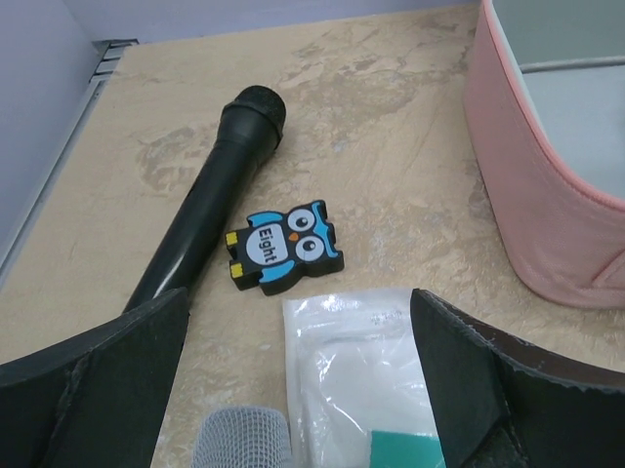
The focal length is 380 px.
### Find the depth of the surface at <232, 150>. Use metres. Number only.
0.265

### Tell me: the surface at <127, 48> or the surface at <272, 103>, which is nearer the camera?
surface at <272, 103>

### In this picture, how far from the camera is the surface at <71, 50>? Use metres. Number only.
0.443

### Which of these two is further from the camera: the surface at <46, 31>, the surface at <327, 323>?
surface at <46, 31>

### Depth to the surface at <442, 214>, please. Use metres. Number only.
0.257

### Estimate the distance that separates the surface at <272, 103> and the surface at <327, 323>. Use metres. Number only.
0.169

